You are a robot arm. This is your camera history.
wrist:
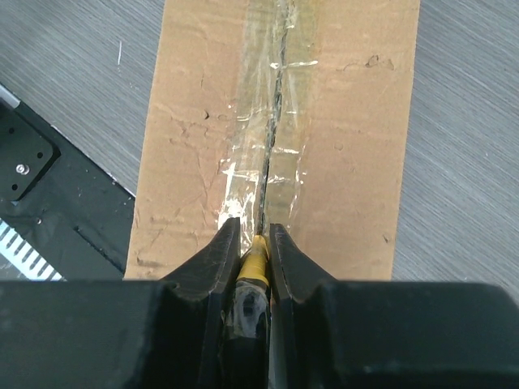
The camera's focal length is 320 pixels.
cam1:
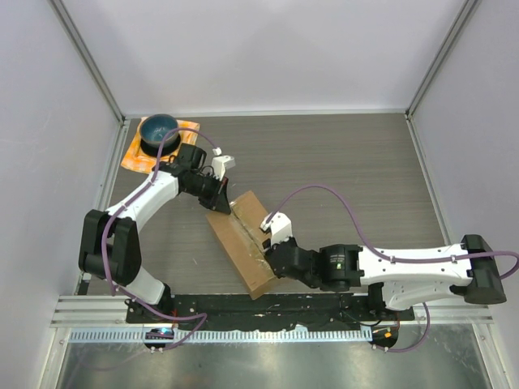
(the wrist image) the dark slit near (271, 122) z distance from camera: 19.4 centimeters
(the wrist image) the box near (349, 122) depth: 19.1 centimeters
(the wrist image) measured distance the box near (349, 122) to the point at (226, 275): 13.9 centimeters
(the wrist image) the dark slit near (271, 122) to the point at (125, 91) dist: 19.4 centimeters
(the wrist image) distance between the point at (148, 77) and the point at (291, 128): 19.1 centimeters
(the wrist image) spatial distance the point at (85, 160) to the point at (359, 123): 26.3 centimeters
